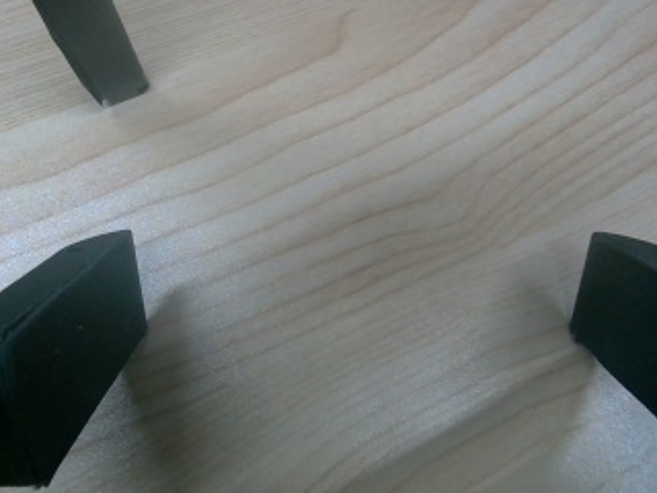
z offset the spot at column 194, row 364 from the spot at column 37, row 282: 0.025 meters.
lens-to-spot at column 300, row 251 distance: 0.101 meters.
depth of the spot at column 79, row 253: 0.075 meters.
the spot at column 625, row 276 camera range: 0.073 meters.
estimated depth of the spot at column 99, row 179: 0.106 meters.
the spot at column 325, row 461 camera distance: 0.085 meters.
